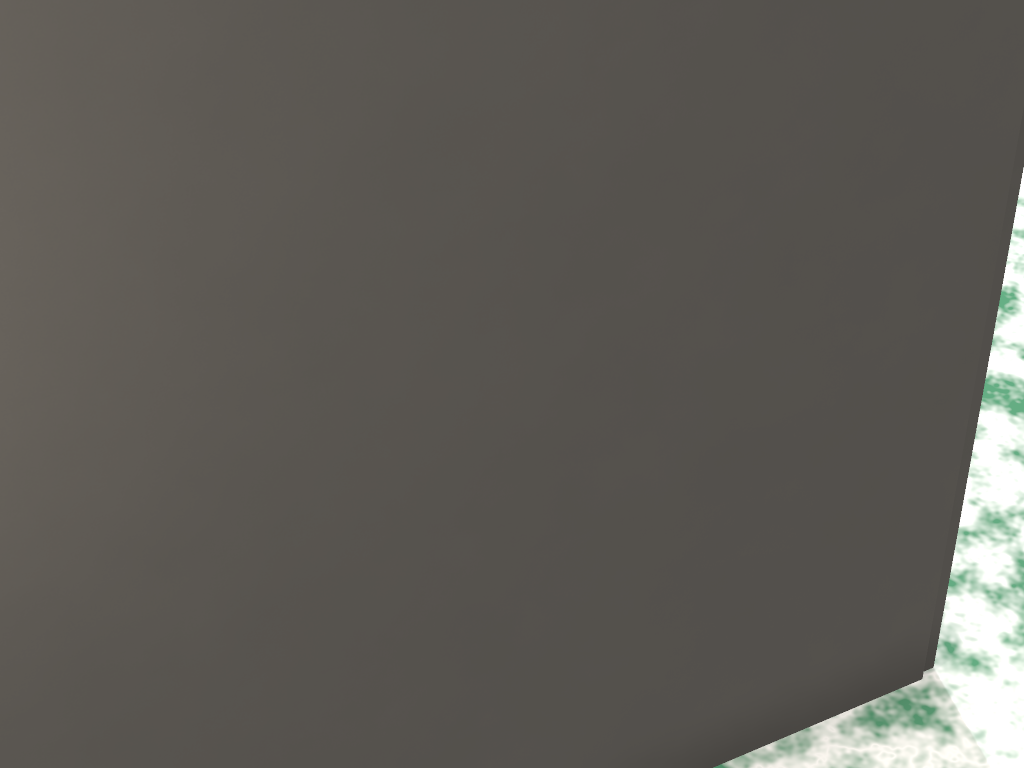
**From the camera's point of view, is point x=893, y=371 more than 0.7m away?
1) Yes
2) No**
1

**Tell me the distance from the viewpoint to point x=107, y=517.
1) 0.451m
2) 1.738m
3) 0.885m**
3

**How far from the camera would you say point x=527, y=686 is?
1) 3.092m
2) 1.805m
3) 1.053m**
3

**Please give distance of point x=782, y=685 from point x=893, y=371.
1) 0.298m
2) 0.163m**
2

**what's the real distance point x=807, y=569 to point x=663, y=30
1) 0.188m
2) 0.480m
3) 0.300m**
3

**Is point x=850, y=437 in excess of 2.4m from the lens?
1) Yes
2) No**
2

